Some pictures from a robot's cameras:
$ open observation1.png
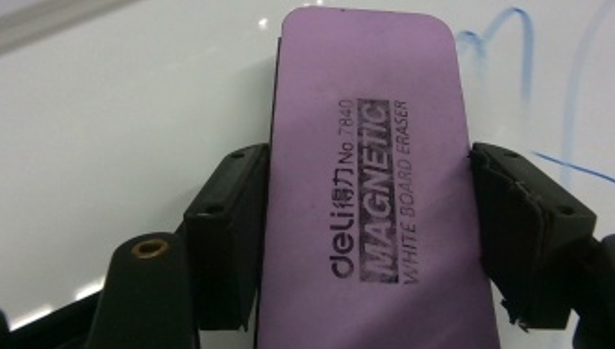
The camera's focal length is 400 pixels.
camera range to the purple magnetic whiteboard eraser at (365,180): 0.087 m.
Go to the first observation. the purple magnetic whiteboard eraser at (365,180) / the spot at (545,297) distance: 0.040 m.
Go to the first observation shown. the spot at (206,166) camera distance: 0.133 m.
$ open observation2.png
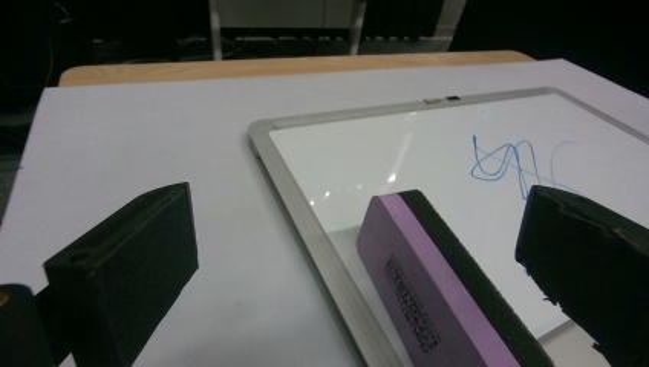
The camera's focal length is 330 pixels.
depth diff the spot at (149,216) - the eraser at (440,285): -0.077 m.
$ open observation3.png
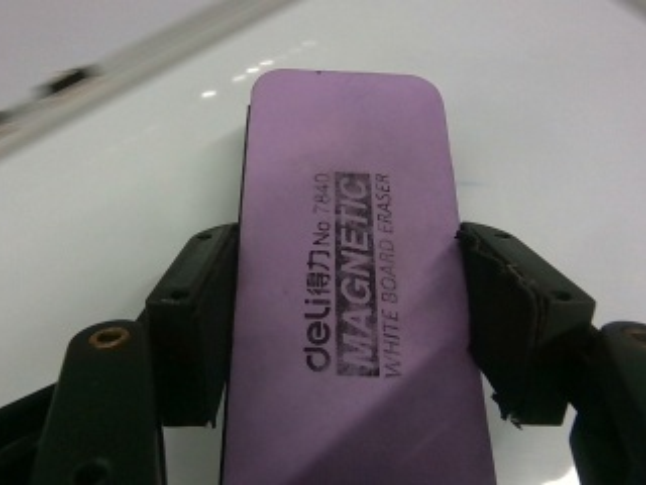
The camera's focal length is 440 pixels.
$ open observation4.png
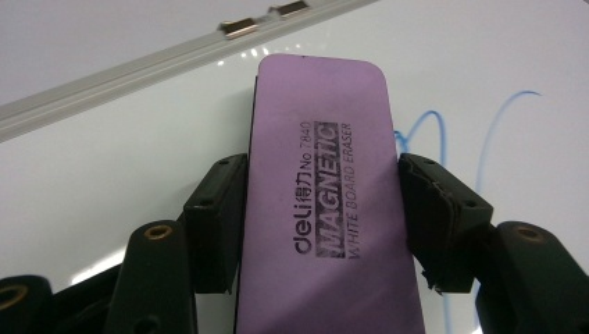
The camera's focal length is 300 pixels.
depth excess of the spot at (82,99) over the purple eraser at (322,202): 0.052 m.
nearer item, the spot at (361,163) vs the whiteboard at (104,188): The spot at (361,163).
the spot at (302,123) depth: 0.096 m.
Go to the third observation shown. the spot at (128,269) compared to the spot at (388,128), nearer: The spot at (388,128).
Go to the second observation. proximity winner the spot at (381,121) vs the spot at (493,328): The spot at (493,328).
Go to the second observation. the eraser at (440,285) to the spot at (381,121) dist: 0.223 m.
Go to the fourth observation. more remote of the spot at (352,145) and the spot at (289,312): The spot at (352,145).
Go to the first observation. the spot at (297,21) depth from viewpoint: 0.104 m.
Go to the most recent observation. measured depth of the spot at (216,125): 0.137 m.
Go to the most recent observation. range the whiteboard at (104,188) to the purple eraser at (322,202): 0.091 m.
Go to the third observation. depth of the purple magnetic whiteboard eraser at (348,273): 0.087 m.
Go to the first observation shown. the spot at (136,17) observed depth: 0.158 m.
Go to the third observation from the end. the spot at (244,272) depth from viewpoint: 0.199 m.
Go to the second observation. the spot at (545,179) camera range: 0.304 m.
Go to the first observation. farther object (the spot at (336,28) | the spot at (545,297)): The spot at (336,28).
